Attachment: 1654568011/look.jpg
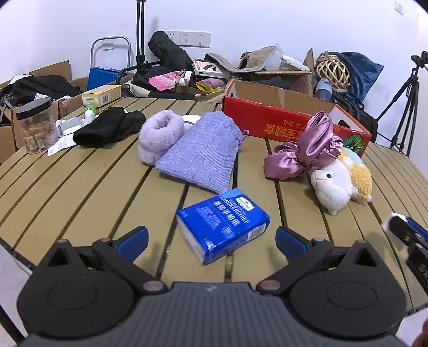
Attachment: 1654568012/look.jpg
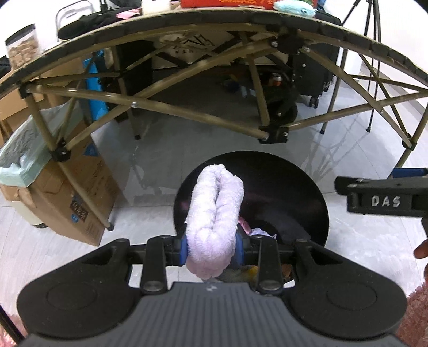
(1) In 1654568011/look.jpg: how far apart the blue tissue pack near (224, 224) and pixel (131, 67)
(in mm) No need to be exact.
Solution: 771 millimetres
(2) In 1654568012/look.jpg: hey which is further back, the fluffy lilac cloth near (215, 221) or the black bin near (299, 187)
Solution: The black bin
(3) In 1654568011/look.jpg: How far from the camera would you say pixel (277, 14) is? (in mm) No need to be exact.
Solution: 741 millimetres
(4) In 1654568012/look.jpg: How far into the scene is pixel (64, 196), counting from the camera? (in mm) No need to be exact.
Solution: 362 millimetres
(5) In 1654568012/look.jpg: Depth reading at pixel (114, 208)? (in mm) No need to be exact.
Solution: 586 millimetres
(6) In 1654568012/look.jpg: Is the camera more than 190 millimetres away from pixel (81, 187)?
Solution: Yes
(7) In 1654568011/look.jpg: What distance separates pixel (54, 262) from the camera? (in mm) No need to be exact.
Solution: 64 millimetres
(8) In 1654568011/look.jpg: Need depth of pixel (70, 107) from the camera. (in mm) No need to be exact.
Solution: 553 millimetres
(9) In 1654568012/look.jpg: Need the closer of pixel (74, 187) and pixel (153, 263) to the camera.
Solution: Pixel (153, 263)
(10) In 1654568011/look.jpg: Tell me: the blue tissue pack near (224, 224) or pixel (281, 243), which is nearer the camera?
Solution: Pixel (281, 243)
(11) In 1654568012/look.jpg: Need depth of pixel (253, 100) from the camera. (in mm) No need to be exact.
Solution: 985 millimetres
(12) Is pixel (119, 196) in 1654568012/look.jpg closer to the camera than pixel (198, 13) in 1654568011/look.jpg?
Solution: Yes
